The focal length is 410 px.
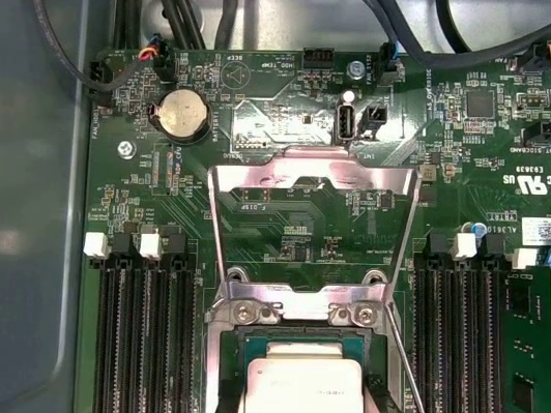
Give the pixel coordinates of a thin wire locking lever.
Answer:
(405, 365)

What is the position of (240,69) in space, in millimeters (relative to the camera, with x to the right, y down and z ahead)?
(-15, -57, 175)

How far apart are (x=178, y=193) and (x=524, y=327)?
13.9 centimetres

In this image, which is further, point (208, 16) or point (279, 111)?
point (208, 16)

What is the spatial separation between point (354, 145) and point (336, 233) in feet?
0.122

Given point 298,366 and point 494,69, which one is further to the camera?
point 494,69

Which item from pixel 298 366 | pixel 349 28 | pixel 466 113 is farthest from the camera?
pixel 349 28

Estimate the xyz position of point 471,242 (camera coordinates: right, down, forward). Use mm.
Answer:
(70, 13, 146)

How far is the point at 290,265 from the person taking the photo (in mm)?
164

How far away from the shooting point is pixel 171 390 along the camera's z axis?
0.156m

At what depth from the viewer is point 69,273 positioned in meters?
0.158

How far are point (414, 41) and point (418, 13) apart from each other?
5.3 cm

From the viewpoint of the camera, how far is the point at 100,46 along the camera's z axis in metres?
0.184

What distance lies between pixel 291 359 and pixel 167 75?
0.123 meters

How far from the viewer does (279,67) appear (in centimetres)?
17.5

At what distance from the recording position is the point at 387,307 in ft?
0.518

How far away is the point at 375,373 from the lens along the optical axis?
15.5cm

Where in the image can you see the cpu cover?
(261, 175)

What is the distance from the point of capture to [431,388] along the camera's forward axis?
15.3cm
